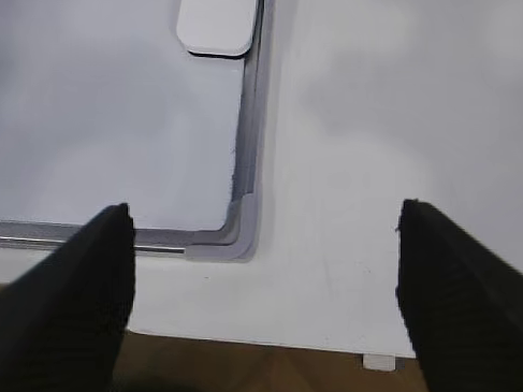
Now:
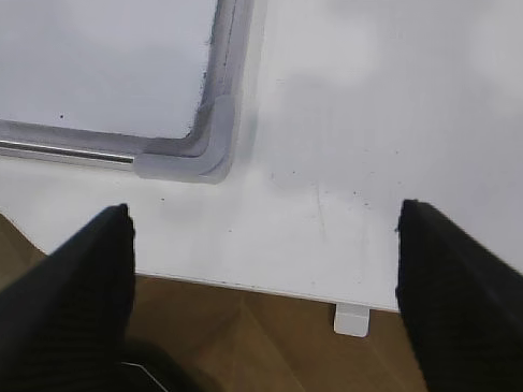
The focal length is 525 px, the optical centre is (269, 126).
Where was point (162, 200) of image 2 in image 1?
[206, 278]
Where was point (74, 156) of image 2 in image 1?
[139, 249]
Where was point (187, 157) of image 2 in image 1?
[223, 245]
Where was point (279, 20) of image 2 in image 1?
[287, 126]
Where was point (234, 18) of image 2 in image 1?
[252, 129]
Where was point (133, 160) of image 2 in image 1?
[184, 250]
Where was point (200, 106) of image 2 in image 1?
[231, 203]
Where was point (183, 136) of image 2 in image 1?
[219, 228]
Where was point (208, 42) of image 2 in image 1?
[234, 151]
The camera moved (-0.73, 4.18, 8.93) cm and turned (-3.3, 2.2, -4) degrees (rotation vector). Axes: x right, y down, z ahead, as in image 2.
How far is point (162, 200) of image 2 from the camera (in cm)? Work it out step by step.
Match in image 1: (206, 278)
Lens distortion: small
Without the rotation = (206, 278) rotated by (3.3, -2.2, 4) degrees = (177, 241)
Disparity in y = 241 - 200 = 41 px
Pixels from centre = 241 - 126 = 115 px
Depth = (focal length * move down - pixels from centre * move ahead) / disparity = (525 * 4.18 - 115 * 8.93) / 41 = (2194.5 - 1026.95) / 41 = 1167.55 / 41 = 28.5 cm
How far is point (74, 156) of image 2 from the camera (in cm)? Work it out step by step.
Match in image 1: (139, 249)
Lens distortion: small
Without the rotation = (139, 249) rotated by (3.3, -2.2, 4) degrees = (112, 209)
Disparity in y = 209 - 156 = 53 px
Pixels from centre = 209 - 126 = 83 px
Depth = (focal length * move down - pixels from centre * move ahead) / disparity = (525 * 4.18 - 83 * 8.93) / 53 = (2194.5 - 741.19) / 53 = 1453.31 / 53 = 27.4 cm
